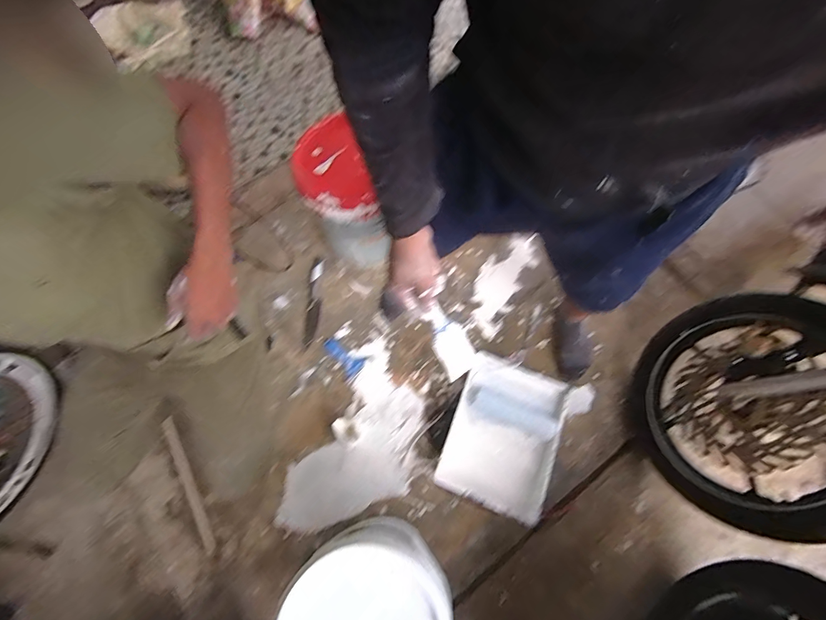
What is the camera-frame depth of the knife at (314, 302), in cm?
128.6
